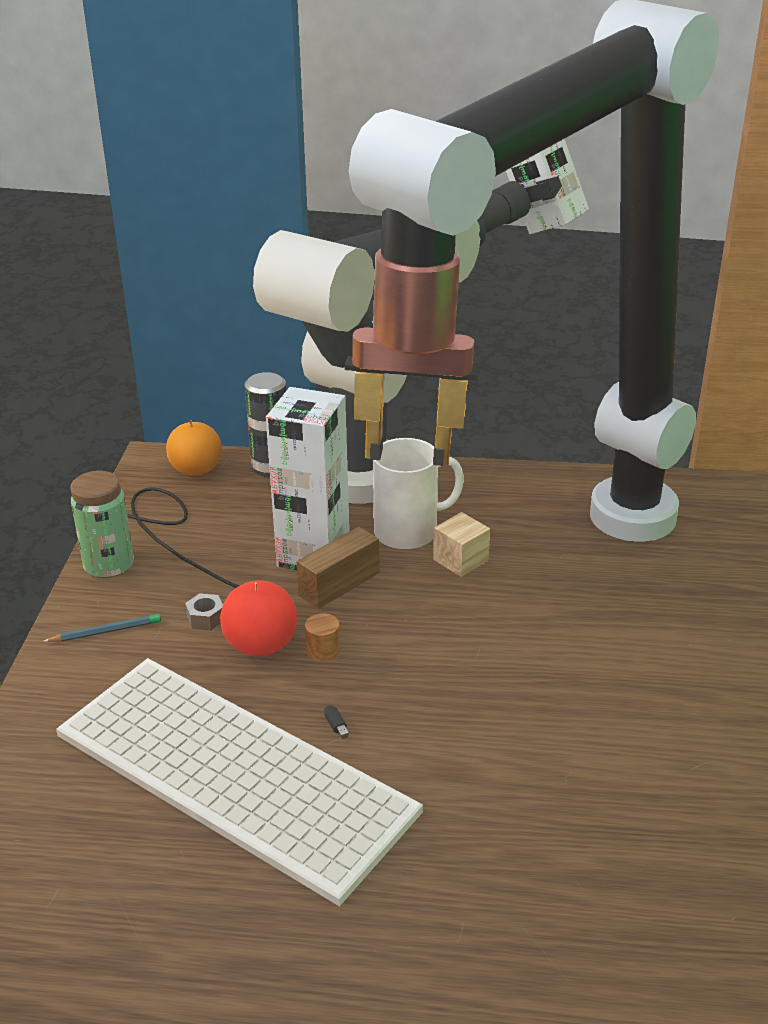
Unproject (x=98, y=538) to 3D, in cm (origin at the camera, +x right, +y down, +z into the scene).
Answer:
(-33.0, 3.1, 140.6)

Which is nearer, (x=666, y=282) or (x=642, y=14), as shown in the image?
(x=642, y=14)

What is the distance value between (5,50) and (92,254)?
98.8cm

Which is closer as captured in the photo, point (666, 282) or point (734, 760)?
point (734, 760)

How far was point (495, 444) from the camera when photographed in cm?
342.9

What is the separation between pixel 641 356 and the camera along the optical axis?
1.359 metres

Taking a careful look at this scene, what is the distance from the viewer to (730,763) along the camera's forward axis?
1193 mm

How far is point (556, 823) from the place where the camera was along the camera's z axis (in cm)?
113.3

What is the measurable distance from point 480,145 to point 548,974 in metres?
0.677

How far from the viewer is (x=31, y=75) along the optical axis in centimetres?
486.2

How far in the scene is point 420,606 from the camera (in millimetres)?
1397

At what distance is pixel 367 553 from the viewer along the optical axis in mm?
1416

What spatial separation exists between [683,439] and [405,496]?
0.338 metres

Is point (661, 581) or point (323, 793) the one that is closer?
point (323, 793)

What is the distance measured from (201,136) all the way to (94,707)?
2.014 metres

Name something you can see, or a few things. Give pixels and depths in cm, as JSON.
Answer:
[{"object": "plug", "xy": [336, 721], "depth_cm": 122.8}, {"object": "block", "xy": [461, 544], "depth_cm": 141.6}]

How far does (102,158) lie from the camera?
499.8cm

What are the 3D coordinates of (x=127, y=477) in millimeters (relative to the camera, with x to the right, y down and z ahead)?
(-343, -46, 1626)
